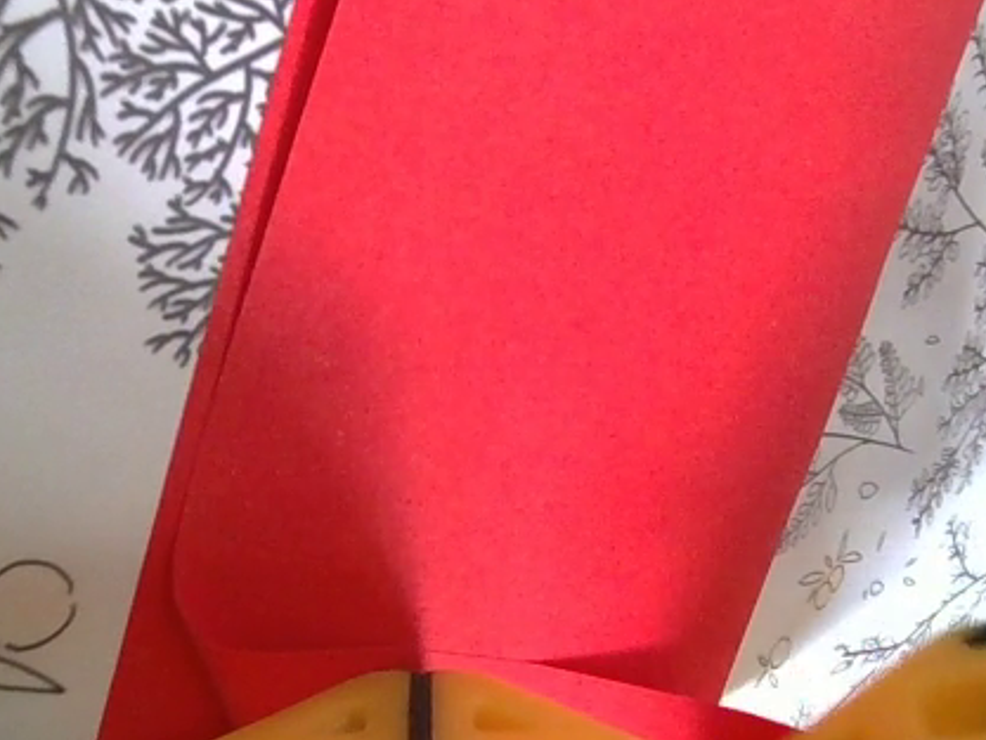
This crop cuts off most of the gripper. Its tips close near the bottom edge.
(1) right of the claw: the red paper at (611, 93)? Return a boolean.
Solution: true
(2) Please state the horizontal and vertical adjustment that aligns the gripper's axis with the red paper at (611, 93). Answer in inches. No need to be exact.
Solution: right by 1 in, up by 2 in
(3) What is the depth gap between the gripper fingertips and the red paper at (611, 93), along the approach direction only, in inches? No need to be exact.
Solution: 1 in
